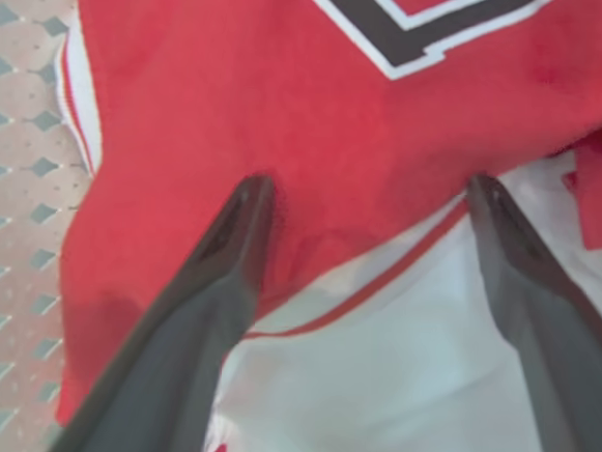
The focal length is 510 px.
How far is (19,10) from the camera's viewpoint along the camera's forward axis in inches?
5.61

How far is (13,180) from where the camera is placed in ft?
0.506

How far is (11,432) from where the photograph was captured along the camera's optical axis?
16.3 centimetres

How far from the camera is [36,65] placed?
0.151 metres

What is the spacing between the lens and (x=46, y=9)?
0.488 ft

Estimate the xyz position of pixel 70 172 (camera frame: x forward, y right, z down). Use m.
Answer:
(0.170, -0.071, -0.017)

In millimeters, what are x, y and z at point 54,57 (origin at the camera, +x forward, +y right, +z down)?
(156, -72, -50)

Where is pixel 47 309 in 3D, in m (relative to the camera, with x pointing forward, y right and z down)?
(0.170, -0.075, 0.024)

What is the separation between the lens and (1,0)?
138mm

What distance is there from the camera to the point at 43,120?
0.516 feet

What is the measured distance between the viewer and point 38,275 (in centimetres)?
16.6

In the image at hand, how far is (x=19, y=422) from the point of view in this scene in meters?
0.165
